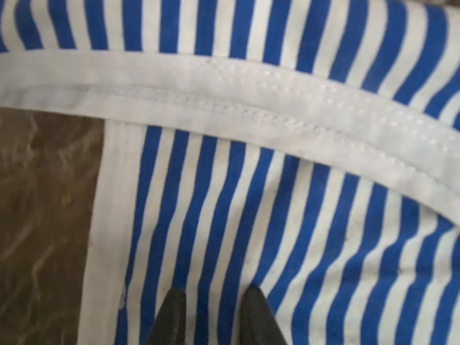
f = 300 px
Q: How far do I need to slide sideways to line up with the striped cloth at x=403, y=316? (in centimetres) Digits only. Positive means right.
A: 5.9
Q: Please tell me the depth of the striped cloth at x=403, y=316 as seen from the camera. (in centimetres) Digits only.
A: 9.1
